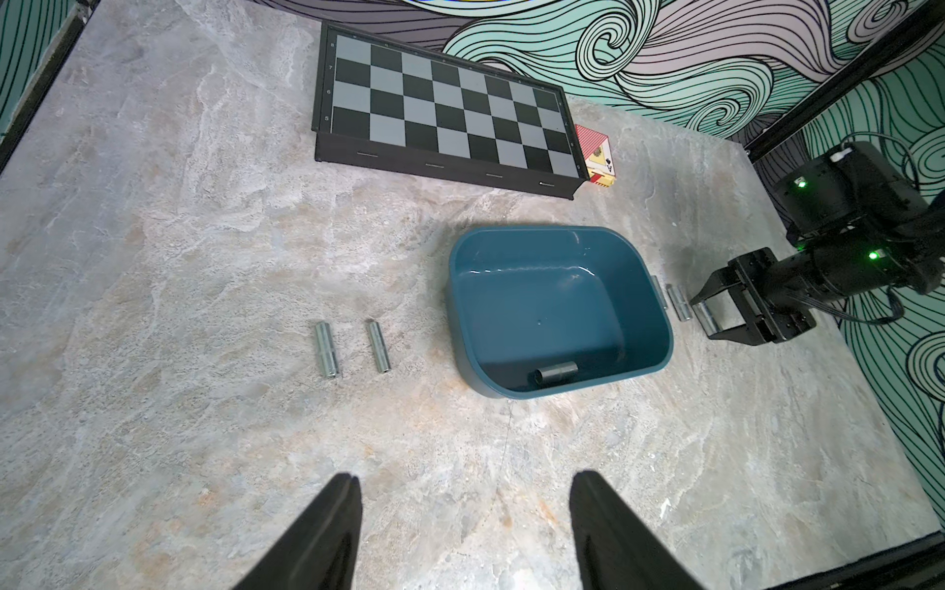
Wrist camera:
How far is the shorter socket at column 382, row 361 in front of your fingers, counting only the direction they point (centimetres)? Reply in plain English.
The forward offset of the shorter socket at column 382, row 361 from the gripper's fingertips along the gripper's pointing direction is 19 centimetres.
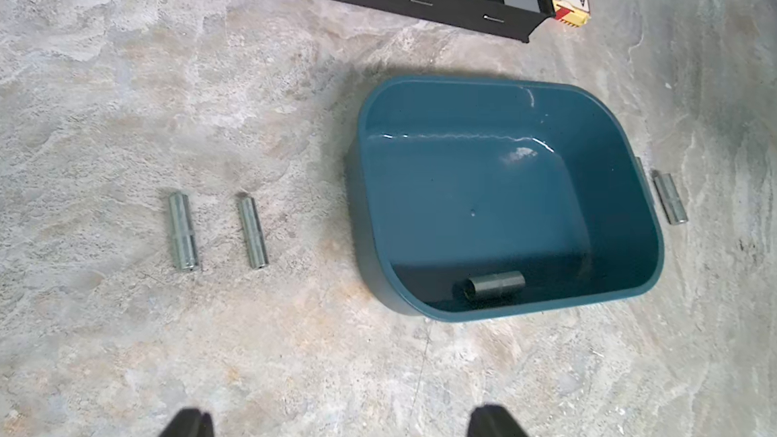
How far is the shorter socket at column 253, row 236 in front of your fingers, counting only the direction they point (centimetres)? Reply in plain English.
The forward offset of the shorter socket at column 253, row 236 from the gripper's fingertips along the gripper's pointing direction is 19 centimetres.
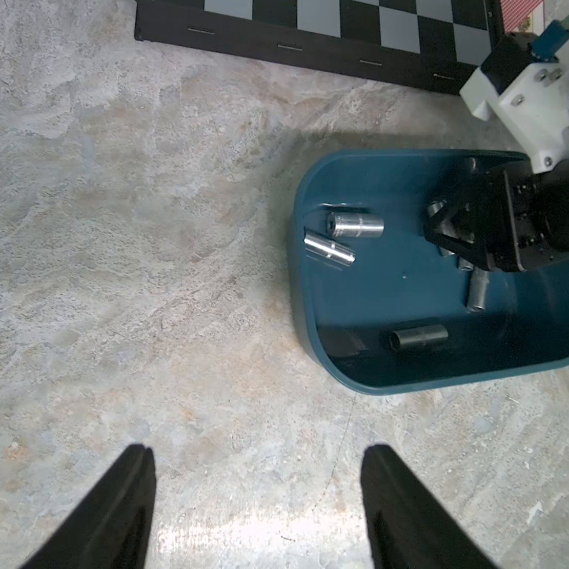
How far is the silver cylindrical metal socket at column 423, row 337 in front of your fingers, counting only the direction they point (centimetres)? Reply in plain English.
The forward offset of the silver cylindrical metal socket at column 423, row 337 from the gripper's fingertips along the gripper's pointing direction is 18 centimetres.
